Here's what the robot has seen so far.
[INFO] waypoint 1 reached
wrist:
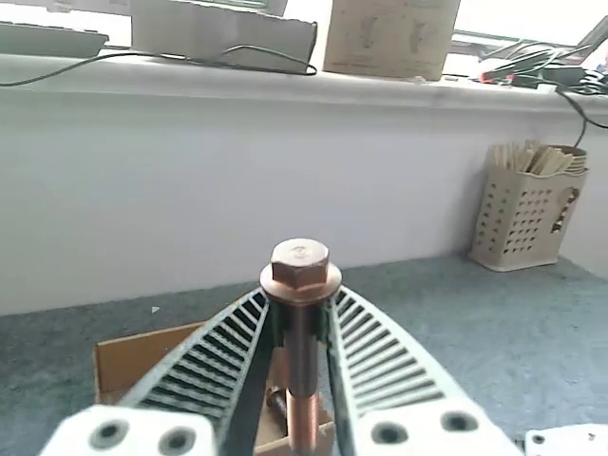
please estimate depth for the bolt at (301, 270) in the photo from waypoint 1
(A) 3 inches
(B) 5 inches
(B)
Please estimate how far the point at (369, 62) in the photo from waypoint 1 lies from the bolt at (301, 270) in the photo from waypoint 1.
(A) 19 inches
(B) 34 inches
(A)
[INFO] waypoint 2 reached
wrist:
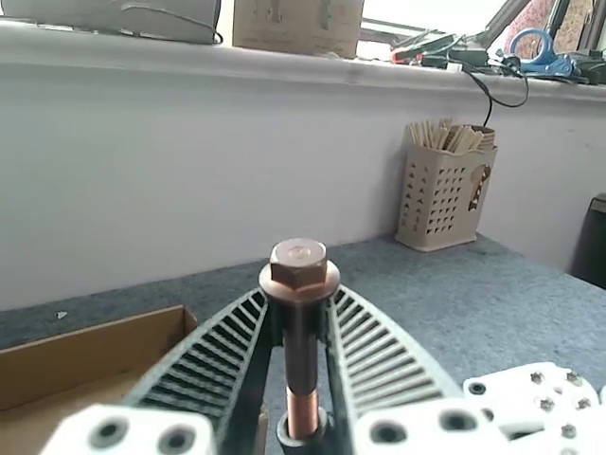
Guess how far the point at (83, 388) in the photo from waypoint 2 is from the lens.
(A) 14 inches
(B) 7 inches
(A)
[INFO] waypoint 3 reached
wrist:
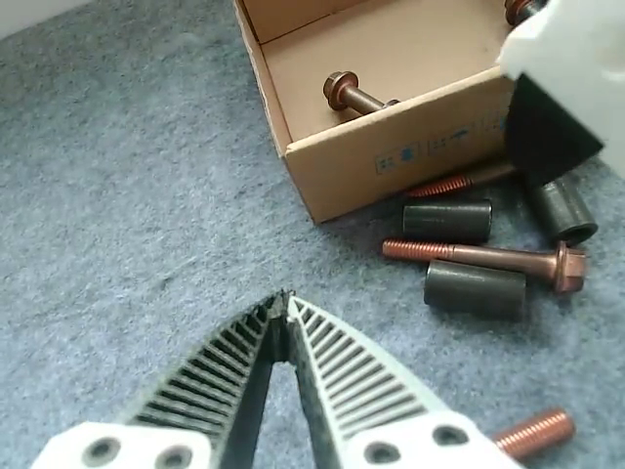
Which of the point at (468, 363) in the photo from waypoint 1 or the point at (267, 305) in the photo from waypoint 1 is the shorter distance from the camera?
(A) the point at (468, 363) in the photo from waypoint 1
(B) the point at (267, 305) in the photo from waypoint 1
(B)
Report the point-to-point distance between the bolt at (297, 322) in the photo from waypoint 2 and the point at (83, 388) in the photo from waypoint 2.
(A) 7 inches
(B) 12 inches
(B)
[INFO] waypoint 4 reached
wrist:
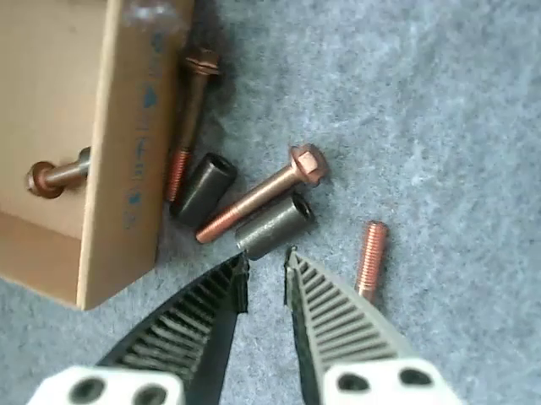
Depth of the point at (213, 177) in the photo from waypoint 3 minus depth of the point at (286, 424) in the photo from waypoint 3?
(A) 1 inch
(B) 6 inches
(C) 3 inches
(C)
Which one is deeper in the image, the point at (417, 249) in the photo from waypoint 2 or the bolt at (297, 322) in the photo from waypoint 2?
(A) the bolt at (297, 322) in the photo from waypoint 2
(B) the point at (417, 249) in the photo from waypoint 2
(B)
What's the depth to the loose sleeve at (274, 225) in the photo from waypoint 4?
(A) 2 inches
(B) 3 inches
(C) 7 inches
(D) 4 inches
(C)
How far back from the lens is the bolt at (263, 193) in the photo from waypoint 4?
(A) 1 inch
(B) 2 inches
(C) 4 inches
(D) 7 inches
(D)
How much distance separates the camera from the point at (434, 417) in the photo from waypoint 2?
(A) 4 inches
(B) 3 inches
(B)
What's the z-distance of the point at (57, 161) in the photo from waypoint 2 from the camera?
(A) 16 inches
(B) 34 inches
(A)
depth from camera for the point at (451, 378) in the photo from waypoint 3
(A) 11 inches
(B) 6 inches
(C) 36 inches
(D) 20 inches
(B)
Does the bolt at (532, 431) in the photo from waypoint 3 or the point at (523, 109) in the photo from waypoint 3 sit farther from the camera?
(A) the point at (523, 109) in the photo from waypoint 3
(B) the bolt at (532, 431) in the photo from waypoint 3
(B)
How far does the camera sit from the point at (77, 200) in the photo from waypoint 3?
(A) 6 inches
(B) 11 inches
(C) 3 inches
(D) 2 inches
(B)
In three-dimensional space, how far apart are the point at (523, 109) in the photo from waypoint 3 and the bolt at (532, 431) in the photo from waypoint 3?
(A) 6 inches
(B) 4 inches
(B)
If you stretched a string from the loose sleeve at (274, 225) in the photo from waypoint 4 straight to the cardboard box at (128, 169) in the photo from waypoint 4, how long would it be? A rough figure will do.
3 inches
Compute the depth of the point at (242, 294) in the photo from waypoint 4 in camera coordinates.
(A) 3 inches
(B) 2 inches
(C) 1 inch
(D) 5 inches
(D)
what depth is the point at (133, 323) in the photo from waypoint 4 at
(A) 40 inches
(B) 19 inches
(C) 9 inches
(C)
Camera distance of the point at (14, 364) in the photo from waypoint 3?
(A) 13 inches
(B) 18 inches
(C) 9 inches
(C)
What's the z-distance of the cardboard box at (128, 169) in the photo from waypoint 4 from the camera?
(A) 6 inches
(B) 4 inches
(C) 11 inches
(A)
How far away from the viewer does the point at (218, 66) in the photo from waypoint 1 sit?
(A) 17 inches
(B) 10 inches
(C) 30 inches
(A)
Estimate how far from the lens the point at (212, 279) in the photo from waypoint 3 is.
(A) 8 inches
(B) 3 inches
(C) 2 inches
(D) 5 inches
(A)
